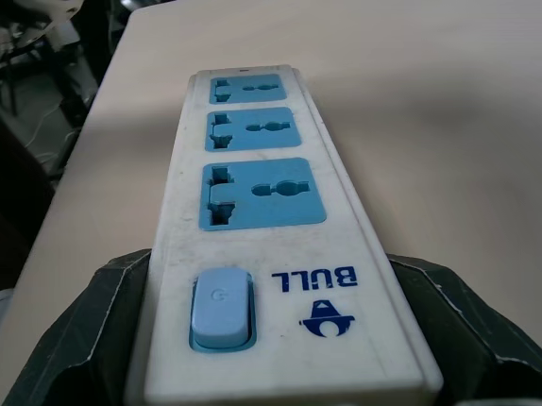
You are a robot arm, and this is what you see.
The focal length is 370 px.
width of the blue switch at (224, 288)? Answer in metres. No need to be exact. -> 0.01
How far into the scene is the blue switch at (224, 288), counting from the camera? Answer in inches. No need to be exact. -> 3
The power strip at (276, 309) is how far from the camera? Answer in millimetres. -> 71
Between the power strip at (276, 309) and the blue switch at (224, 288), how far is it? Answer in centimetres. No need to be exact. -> 1
